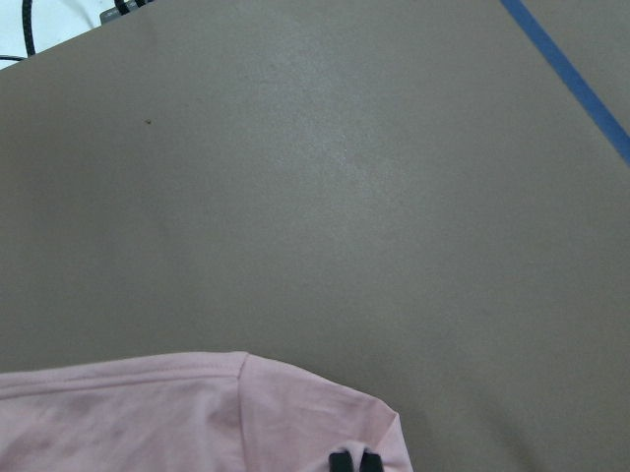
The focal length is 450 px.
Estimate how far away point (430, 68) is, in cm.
25.5
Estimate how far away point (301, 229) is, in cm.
23.0
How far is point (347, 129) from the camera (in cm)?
24.6
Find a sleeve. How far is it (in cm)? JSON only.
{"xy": [300, 417], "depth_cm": 20.0}
